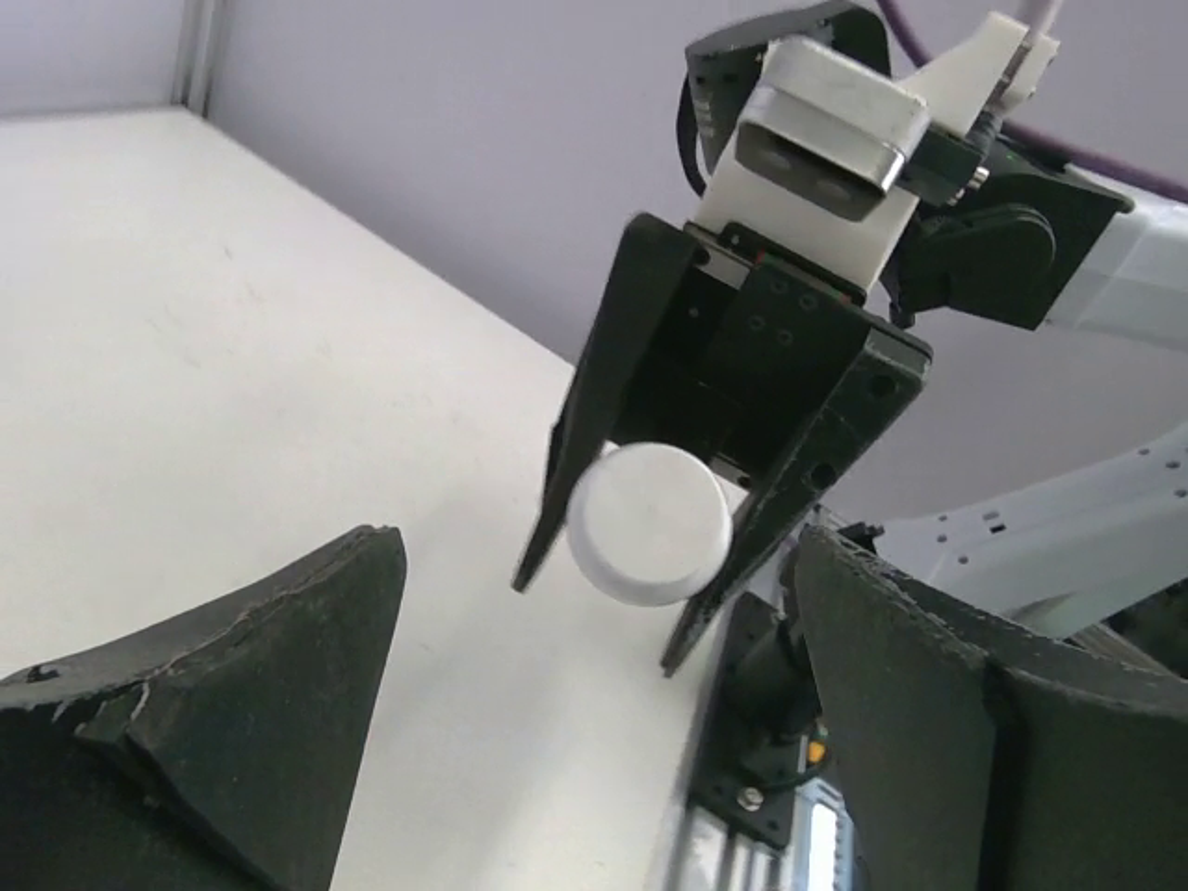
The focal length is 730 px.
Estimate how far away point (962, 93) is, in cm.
17.9
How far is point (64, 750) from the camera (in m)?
0.056
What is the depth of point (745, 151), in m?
0.181
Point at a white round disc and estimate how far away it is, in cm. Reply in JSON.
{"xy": [650, 515], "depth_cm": 20.2}
